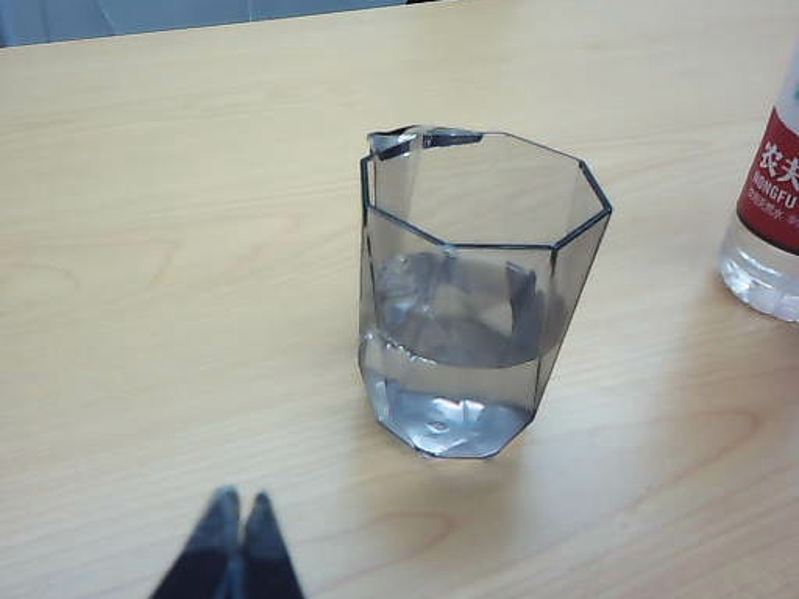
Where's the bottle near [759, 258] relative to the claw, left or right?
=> right
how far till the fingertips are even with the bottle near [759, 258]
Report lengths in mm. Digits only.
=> 220
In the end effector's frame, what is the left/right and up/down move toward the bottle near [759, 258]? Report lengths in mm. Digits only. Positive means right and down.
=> (213, 89)
